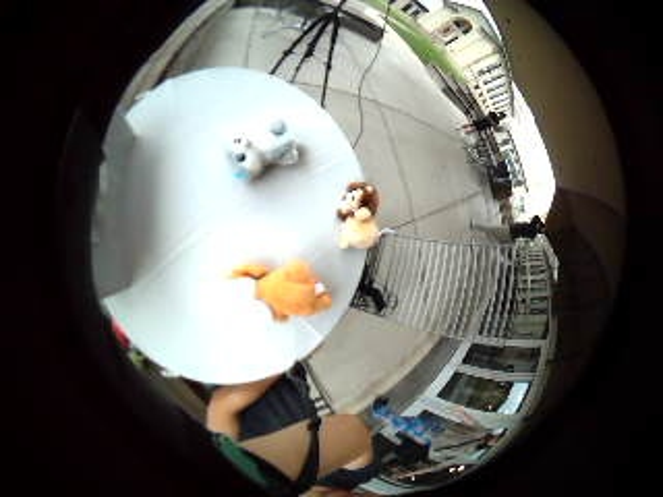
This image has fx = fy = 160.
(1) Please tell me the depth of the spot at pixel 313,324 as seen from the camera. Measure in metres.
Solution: approx. 0.311 metres
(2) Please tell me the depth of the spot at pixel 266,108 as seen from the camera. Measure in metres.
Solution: approx. 0.257 metres
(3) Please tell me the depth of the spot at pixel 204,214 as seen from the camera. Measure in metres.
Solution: approx. 0.221 metres
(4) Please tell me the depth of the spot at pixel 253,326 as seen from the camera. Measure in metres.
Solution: approx. 0.215 metres
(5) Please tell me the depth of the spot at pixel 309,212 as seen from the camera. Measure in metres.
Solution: approx. 0.318 metres
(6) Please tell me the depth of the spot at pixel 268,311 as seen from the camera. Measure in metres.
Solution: approx. 0.222 metres
